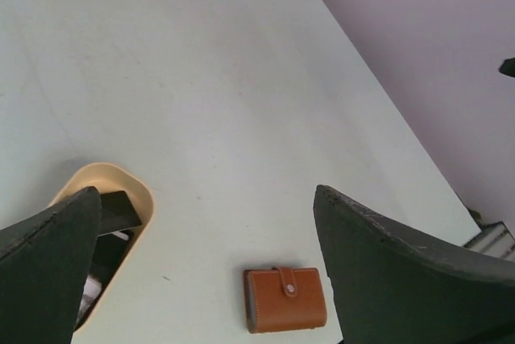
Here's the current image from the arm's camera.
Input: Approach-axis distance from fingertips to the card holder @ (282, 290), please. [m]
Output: 0.072
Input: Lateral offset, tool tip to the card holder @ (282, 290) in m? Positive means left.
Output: -0.091
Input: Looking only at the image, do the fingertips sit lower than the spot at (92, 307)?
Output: no
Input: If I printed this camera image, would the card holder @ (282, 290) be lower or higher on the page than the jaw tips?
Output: lower
